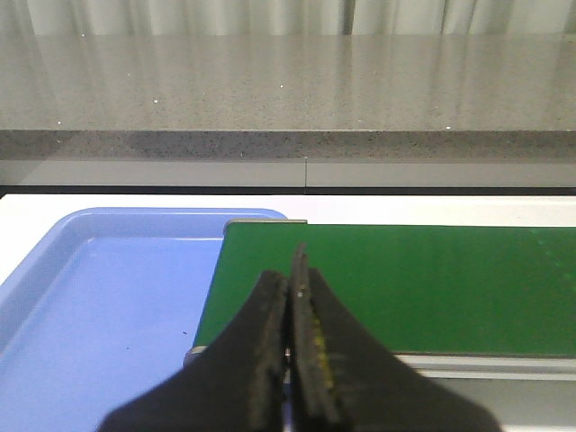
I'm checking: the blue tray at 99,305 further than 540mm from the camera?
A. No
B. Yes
A
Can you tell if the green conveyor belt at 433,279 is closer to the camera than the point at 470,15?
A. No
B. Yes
B
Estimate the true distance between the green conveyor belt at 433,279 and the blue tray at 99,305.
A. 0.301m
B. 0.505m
A
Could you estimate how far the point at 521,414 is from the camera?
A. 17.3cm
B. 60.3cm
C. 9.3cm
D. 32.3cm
D
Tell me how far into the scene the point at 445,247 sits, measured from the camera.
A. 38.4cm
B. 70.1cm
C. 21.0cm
A
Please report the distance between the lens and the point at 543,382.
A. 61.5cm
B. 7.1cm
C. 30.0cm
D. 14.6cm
C
